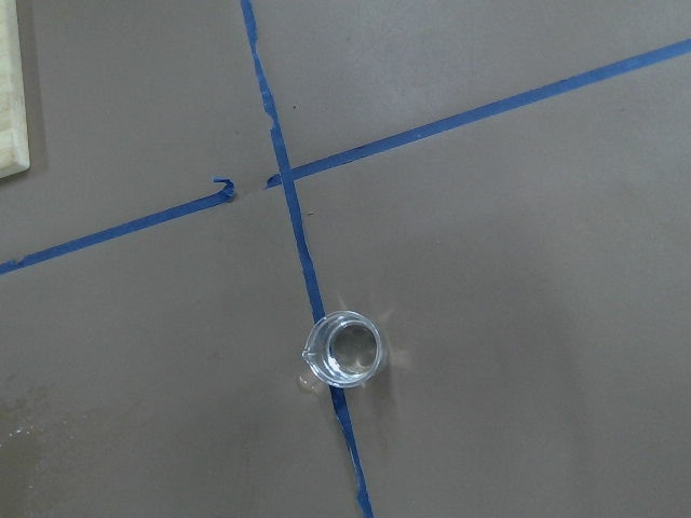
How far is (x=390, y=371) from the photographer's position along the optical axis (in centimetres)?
37.7

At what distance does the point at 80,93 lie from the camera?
47.2 centimetres

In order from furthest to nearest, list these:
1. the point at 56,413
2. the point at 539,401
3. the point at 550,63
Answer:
the point at 56,413
the point at 550,63
the point at 539,401

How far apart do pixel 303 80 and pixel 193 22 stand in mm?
126

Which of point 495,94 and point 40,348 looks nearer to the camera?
point 495,94

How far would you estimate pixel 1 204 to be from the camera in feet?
1.537

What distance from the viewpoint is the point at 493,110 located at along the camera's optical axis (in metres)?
0.393

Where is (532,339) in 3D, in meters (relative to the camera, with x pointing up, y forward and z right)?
(-0.060, 0.362, 0.135)

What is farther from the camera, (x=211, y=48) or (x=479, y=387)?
(x=211, y=48)

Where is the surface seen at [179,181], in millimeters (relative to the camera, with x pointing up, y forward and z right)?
(66, 436, -146)

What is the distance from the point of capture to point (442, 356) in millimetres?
372

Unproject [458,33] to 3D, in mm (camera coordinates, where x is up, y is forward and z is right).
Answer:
(183, 409, 91)

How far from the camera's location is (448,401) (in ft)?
1.200

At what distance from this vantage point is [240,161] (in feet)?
1.405

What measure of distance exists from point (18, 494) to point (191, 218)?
275 millimetres

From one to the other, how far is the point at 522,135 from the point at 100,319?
380mm

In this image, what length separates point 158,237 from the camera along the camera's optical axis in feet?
1.416

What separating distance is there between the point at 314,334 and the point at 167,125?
0.244m

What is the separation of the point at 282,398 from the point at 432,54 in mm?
303

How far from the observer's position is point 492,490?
35.1cm

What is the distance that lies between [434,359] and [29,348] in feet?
1.153

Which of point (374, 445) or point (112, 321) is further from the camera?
point (112, 321)

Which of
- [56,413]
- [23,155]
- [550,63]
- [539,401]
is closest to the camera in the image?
[539,401]
